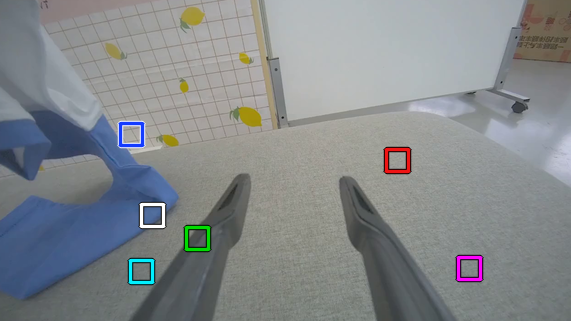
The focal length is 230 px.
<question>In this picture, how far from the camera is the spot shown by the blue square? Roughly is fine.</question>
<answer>approximately 87 cm</answer>
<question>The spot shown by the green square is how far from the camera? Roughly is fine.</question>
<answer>approximately 7 cm</answer>
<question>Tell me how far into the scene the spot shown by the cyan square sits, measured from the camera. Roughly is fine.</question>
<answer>approximately 19 cm</answer>
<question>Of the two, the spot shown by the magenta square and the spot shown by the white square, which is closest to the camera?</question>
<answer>the spot shown by the magenta square</answer>
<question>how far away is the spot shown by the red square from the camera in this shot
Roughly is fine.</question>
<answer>approximately 28 cm</answer>
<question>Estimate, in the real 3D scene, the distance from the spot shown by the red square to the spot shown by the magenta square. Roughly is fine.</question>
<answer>approximately 15 cm</answer>
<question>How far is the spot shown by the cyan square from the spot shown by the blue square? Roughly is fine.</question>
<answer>approximately 86 cm</answer>
